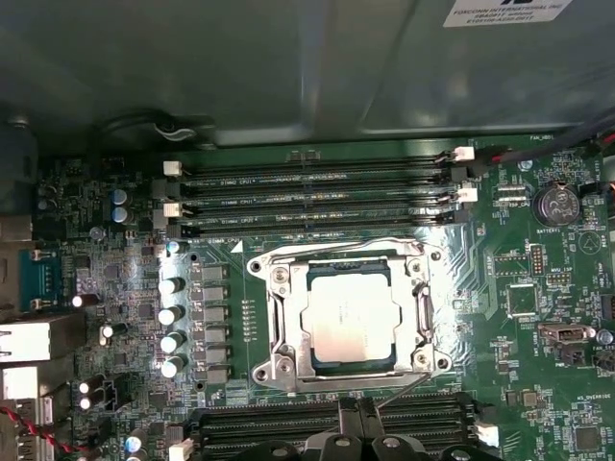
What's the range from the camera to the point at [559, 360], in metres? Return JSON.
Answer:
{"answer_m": 0.200}
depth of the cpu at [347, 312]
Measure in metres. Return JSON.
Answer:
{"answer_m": 0.191}
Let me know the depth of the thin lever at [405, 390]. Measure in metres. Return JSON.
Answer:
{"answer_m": 0.195}
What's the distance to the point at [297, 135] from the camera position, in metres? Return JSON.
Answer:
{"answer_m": 0.196}
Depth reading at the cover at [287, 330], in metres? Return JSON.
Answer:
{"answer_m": 0.192}
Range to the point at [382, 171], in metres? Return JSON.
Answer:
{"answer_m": 0.201}
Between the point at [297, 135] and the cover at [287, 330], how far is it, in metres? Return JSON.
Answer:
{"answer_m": 0.100}
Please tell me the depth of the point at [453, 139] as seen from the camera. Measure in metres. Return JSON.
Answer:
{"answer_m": 0.203}
